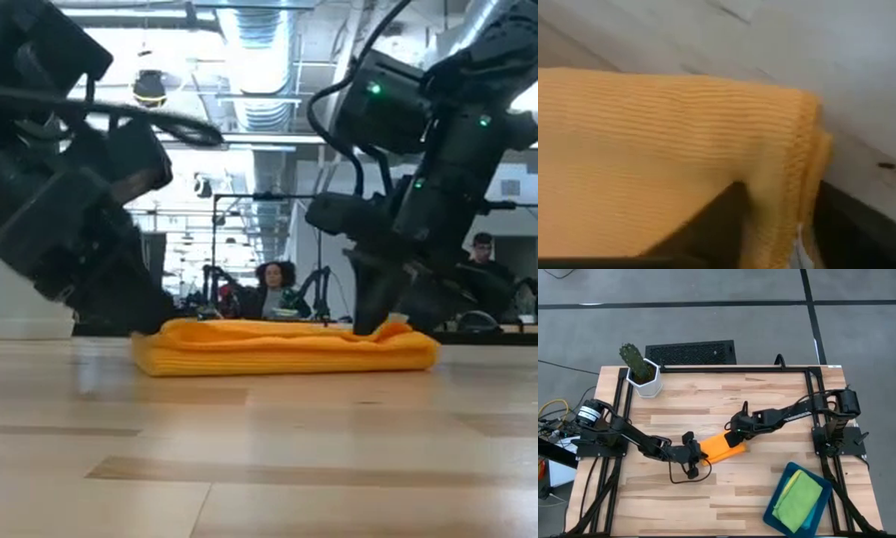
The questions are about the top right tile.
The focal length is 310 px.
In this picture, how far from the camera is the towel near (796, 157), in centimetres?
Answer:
Approximately 8.4 centimetres
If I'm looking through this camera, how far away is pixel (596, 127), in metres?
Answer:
Approximately 0.105 metres
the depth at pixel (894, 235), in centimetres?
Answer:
Approximately 6.2 centimetres
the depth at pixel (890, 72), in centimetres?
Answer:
Approximately 8.0 centimetres
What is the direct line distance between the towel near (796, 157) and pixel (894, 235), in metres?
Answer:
Approximately 0.031 metres
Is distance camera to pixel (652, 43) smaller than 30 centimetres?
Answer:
Yes
